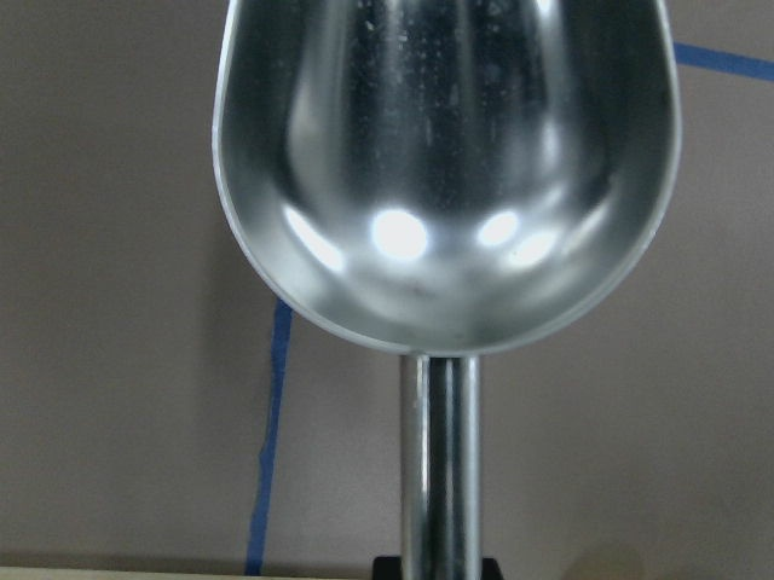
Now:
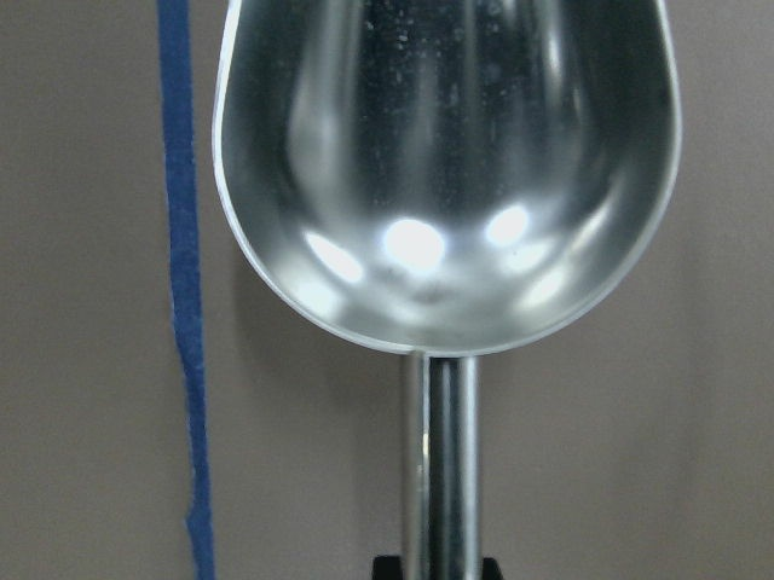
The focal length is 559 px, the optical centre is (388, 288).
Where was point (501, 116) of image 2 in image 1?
moved
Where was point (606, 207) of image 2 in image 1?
moved
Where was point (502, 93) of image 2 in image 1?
moved
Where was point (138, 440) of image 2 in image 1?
[238, 407]
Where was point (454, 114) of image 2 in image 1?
moved
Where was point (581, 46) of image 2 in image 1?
moved
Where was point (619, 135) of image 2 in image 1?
moved
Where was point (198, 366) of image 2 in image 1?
[281, 369]
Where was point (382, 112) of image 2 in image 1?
moved
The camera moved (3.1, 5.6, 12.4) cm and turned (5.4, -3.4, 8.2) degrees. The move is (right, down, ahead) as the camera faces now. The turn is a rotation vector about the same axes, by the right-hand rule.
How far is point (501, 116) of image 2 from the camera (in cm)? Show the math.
Same point in image 1: it moved, so can't triangulate
Estimated depth ~ 14.3 cm
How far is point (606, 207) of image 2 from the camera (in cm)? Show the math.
Same point in image 1: it moved, so can't triangulate
Estimated depth ~ 13.6 cm
